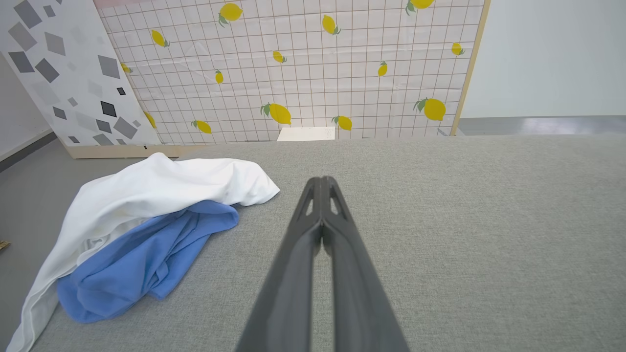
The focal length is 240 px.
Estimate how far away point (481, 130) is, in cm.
107.2
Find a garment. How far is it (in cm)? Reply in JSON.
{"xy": [140, 267], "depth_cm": 20.8}
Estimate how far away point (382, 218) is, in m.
0.276
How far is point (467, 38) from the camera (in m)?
0.724
